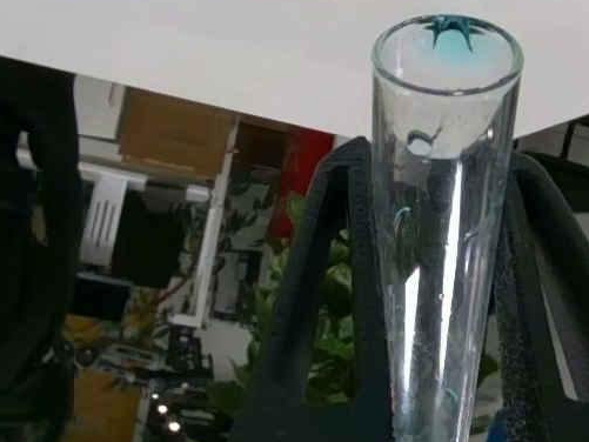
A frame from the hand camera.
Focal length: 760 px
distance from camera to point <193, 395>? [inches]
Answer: Around 141.5 inches.
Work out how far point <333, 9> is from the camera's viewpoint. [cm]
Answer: I'd estimate 30.7 centimetres.
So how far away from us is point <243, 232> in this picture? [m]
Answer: Depth: 3.505 metres.
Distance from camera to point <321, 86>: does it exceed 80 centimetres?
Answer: No
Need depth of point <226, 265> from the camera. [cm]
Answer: Approximately 351.5 centimetres.
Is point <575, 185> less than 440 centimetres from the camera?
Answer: Yes
